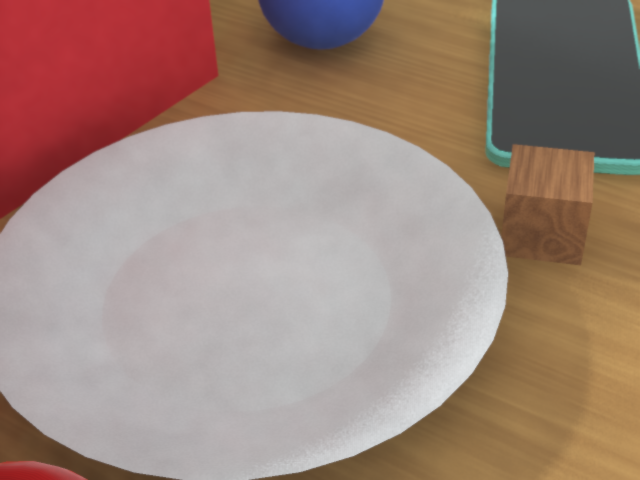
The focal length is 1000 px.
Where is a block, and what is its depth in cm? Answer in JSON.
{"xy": [548, 204], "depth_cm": 37.9}
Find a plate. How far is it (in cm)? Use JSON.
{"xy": [245, 295], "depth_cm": 38.4}
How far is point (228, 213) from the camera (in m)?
0.421
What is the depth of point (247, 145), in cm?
43.5
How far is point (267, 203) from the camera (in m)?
0.424
